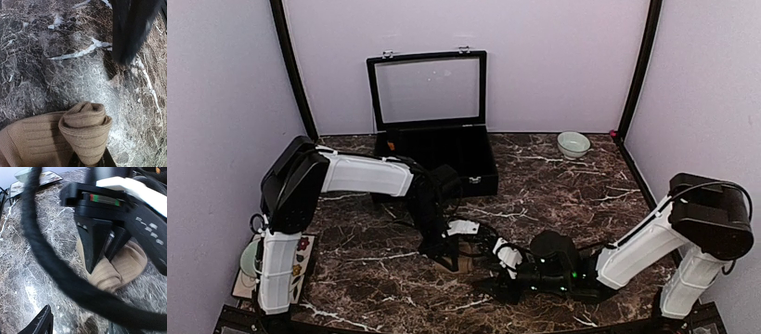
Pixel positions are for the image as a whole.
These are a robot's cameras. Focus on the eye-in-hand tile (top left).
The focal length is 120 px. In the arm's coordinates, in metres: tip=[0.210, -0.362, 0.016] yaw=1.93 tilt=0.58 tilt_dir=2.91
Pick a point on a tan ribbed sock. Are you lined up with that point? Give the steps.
Tan ribbed sock: at (29, 141)
Where the gripper would land: (88, 143)
Offset right in the image ~ -0.050 m
Offset up in the image ~ 0.011 m
Image right, in the arm's axes = (cos(yaw), sin(yaw)) = (cos(1.93), sin(1.93)) = (-0.352, 0.936)
Image up, in the arm's axes = (-sin(yaw), cos(yaw)) = (-0.936, -0.352)
Move = offset right * image right + offset up * image up = -0.050 * (-0.352, 0.936) + 0.011 * (-0.936, -0.352) = (0.007, -0.051) m
Target = tip + move = (0.210, -0.362) + (0.007, -0.051) = (0.217, -0.413) m
Distance to move = sqrt(0.007**2 + (-0.051)**2) = 0.051 m
Lined up (within 0.02 m)? 0.051 >= 0.02, so no
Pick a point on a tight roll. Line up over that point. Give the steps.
Tight roll: at (84, 128)
Where the gripper would land: (88, 143)
Offset right in the image ~ -0.013 m
Offset up in the image ~ 0.026 m
Image right, in the arm's axes = (cos(yaw), sin(yaw)) = (cos(1.93), sin(1.93)) = (-0.352, 0.936)
Image up, in the arm's axes = (-sin(yaw), cos(yaw)) = (-0.936, -0.352)
Move = offset right * image right + offset up * image up = -0.013 * (-0.352, 0.936) + 0.026 * (-0.936, -0.352) = (-0.020, -0.021) m
Target = tip + move = (0.210, -0.362) + (-0.020, -0.021) = (0.190, -0.383) m
Distance to move = sqrt((-0.020)**2 + (-0.021)**2) = 0.029 m
Lined up already (within 0.02 m)? 0.029 >= 0.02, so no
